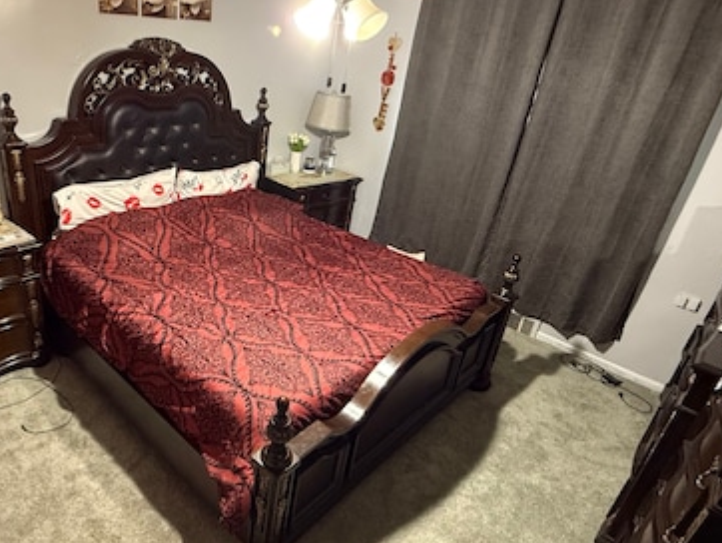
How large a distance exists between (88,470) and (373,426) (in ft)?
4.38

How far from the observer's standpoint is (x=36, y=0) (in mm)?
2460

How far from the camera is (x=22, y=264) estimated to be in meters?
2.42

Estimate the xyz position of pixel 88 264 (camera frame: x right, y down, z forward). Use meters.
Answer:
(-1.43, -0.04, 2.43)

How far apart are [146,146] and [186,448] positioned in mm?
2054

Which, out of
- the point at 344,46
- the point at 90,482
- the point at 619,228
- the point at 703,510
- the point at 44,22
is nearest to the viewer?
the point at 703,510

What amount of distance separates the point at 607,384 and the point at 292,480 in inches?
107

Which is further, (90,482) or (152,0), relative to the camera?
(152,0)

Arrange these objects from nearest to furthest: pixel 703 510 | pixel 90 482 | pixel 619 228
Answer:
pixel 703 510, pixel 90 482, pixel 619 228

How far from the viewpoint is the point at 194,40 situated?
130 inches

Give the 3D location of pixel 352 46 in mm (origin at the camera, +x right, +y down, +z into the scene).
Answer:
(-132, -1898, 4384)

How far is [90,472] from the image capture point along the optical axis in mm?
2142

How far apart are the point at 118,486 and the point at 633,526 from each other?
2.09 metres

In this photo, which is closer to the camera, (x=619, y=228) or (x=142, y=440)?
(x=142, y=440)

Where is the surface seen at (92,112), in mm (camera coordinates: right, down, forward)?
(-1637, -965, 2828)

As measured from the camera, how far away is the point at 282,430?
62.1 inches

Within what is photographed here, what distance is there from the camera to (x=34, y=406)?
94.7 inches

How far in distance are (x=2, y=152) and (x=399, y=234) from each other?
308 cm

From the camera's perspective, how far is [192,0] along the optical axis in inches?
125

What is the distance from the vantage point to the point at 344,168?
4.79m

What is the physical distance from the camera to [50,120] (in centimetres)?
271

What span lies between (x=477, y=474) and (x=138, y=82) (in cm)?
298
